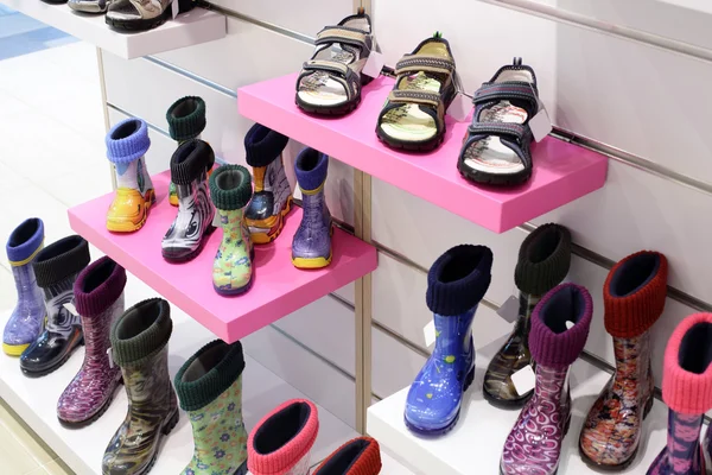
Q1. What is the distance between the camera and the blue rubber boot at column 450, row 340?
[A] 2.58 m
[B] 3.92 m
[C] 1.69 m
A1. [C]

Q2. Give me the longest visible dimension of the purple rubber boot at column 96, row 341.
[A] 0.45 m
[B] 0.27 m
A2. [B]

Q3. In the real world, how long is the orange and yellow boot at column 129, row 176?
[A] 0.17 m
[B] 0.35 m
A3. [A]

